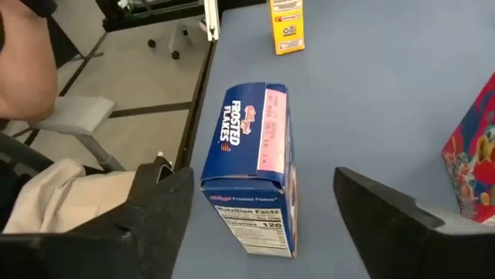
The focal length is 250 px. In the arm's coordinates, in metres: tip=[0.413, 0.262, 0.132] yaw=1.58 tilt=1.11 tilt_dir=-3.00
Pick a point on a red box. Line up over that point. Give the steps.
Red box: pixel (468, 151)
Spot straight below the gripper: (275, 197)
Offset right in the picture ~ 0.141 m
Offset up in the picture ~ 0.060 m
Picture right, in the arm's axes = (cos(yaw), sin(yaw)) = (cos(1.58), sin(1.58)) = (-0.009, 1.000)
Picture up, in the arm's axes = (-sin(yaw), cos(yaw)) = (-1.000, -0.009)
Move = offset right * picture right + offset up * picture up = 0.141 * (-0.009, 1.000) + 0.060 * (-1.000, -0.009) = (-0.061, 0.140) m
Goal = tip + move = (0.413, 0.262) + (-0.061, 0.140) = (0.352, 0.402) m
Length of the move = sqrt((-0.061)**2 + 0.140**2) = 0.153 m
Lined up before moving (within 0.02 m)? 0.153 >= 0.02, so no
